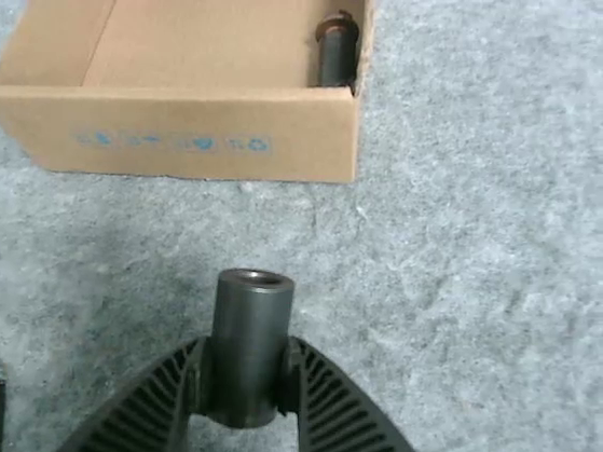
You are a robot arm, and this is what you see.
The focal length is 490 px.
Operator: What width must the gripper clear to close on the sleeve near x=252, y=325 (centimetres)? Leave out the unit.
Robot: 1.7
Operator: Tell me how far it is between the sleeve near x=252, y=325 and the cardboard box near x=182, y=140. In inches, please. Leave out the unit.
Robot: 4.2
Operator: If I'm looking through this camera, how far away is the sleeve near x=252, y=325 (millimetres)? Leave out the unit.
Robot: 116
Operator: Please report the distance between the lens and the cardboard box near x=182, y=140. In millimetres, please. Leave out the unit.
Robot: 197
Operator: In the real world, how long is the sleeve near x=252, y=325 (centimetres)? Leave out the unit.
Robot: 4.0
